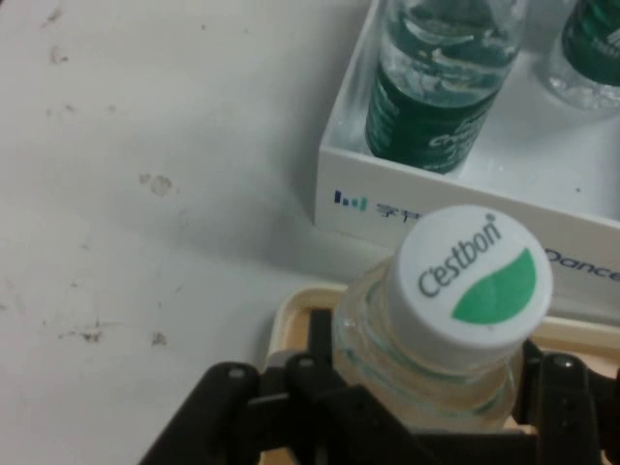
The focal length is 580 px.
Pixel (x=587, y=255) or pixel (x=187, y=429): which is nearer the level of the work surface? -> Of pixel (x=587, y=255) and pixel (x=187, y=429), pixel (x=587, y=255) is lower.
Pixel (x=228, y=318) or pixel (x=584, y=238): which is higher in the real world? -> Of pixel (x=228, y=318) and pixel (x=584, y=238), pixel (x=584, y=238) is higher.
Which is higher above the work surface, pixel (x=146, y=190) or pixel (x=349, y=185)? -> The one that's higher is pixel (x=349, y=185).
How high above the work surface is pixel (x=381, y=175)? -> Relative to the work surface, the height of pixel (x=381, y=175) is 7.2 centimetres.
